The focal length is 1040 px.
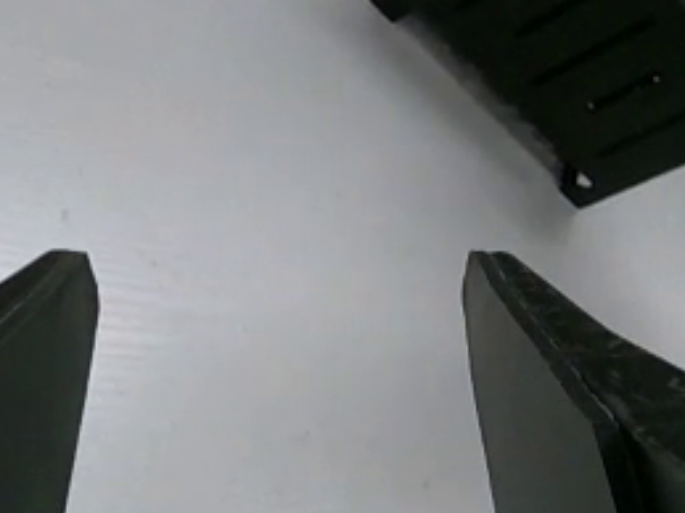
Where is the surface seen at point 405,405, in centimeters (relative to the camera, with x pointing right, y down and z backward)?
(2.7, 6.5, -46.3)

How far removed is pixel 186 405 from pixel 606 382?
300mm

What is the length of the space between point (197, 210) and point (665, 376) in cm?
33.1

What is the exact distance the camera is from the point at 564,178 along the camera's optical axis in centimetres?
62.2

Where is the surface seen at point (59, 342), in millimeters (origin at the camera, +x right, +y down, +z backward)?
(-35, 11, -130)

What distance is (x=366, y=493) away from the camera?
1.410ft

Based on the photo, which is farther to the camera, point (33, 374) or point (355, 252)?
point (355, 252)

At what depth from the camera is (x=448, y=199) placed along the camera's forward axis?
1.765 feet

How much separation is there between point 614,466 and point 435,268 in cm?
43.5

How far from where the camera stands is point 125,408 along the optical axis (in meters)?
0.362

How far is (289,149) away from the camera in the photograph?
46.5cm

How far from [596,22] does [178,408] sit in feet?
0.969

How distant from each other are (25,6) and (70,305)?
0.285m

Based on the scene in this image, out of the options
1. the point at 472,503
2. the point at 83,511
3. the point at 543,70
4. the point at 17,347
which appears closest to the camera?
the point at 17,347

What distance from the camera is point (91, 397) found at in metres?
0.354

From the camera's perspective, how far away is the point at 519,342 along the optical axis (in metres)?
0.110

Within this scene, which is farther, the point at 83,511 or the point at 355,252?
the point at 355,252

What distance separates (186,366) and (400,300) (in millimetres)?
131

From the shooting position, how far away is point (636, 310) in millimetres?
637

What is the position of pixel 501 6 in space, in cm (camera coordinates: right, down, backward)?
(8.2, -13.0, -53.0)

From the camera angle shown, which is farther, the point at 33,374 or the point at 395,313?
the point at 395,313

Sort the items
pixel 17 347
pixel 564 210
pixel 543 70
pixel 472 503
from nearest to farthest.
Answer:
1. pixel 17 347
2. pixel 472 503
3. pixel 543 70
4. pixel 564 210

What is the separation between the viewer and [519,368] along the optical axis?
0.364ft
